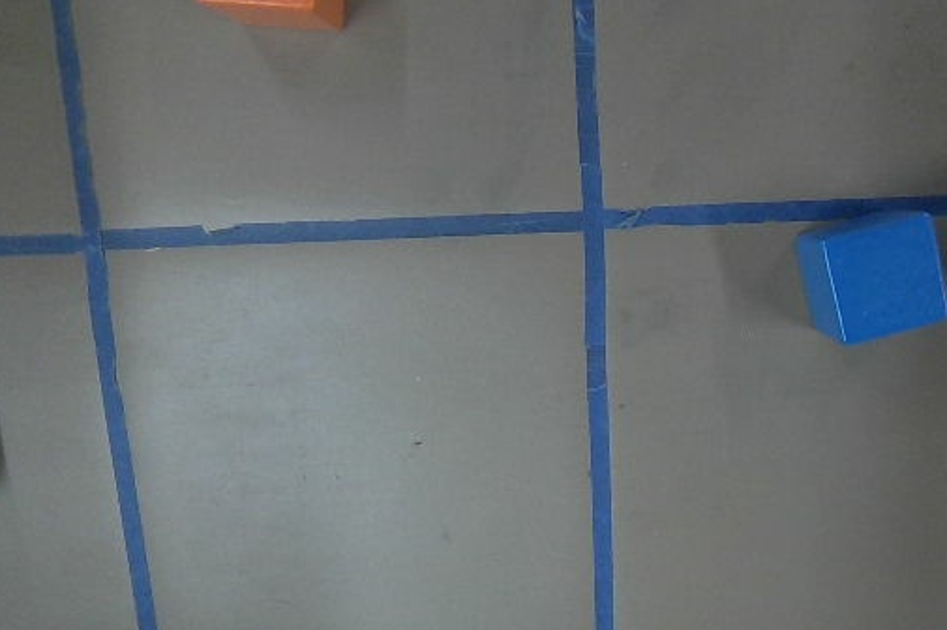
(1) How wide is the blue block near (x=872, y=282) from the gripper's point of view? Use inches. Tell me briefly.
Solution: The real-world width of the blue block near (x=872, y=282) is close to 2.4 in.
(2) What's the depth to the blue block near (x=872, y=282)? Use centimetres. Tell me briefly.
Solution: The distance between the lens and the blue block near (x=872, y=282) is 38.4 cm.
